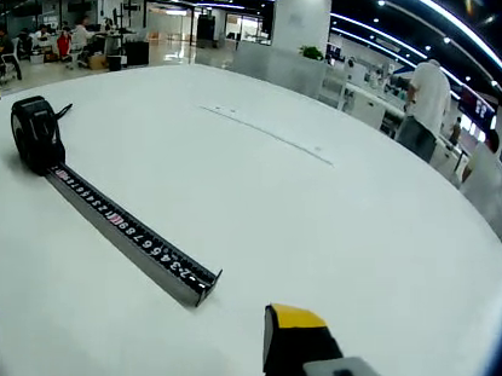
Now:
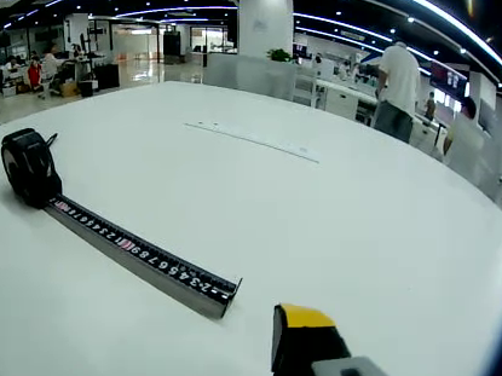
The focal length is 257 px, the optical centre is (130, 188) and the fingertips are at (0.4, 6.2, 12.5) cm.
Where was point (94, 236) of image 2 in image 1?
[87, 207]
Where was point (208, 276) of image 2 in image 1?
[190, 262]
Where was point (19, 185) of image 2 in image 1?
[24, 150]
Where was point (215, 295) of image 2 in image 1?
[193, 283]
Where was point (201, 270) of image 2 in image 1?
[183, 254]
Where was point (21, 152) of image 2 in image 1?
[28, 119]
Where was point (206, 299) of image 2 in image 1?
[182, 285]
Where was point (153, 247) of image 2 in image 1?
[140, 224]
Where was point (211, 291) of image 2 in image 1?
[189, 278]
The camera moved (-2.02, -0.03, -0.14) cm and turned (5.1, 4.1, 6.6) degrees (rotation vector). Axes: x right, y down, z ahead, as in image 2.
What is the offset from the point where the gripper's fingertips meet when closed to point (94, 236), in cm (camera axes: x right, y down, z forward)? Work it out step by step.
In image 1: (87, 207)
Lens distortion: small
Without the rotation = (87, 207) rotated by (-5.1, -4.1, -6.6) degrees = (71, 237)
Parallax in x = 71 − 94 = -23 px
Pixels from centre = 71 − 130 = -59 px
Depth = (focal length × move right − pixels from centre × move ahead) / parallax = (257 × (-2.02) − (-59) × (-0.14)) / (-23) = (-519.14 − 8.26) / (-23) = -527.4 / (-23) = 22.9 cm
Right of the camera = (x − centre x) × depth / focal length = (94 − 130) × 22.9 / 257 = -3.2 cm
Down from the camera = (y − centre y) × depth / focal length = (236 − 188) × 22.9 / 257 = 4.3 cm
From the fingertips = (right, down, depth) − fingertips = (-3.2, 4.3, 22.9) − (0.4, 6.2, 12.5) = (-3.6, -1.9, 10.4) cm
If I closed now, would that point be between the fingertips? no
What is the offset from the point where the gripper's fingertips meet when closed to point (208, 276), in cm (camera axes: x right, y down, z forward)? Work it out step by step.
In image 1: (190, 262)
Lens distortion: too large to triangulate
Depth by eye ≈ 18.0 cm
Right of the camera ≈ 5.9 cm
Down from the camera ≈ 6.6 cm
From the fingertips = (right, down, depth) − fingertips = (5.9, 6.6, 18.0) − (0.4, 6.2, 12.5) = (5.5, 0.4, 5.5) cm
If I closed now, would that point be between the fingertips? no
